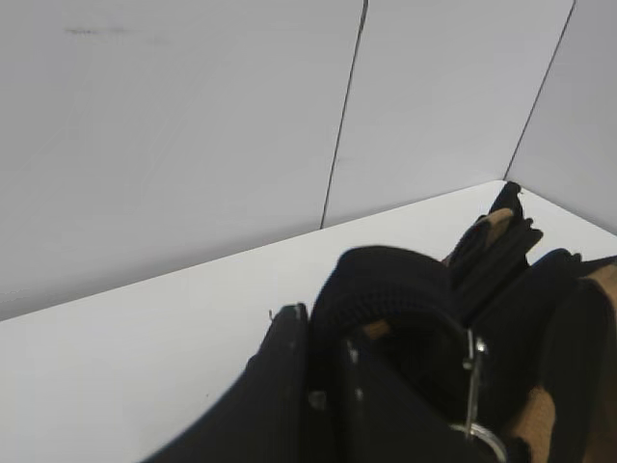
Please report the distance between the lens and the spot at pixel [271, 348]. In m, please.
0.096 m

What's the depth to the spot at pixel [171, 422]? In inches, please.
13.0 in

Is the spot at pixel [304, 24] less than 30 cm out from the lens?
No

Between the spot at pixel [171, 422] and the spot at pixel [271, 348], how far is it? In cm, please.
27.6 cm

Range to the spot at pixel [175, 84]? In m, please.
0.385 m

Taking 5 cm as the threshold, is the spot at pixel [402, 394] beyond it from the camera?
Yes

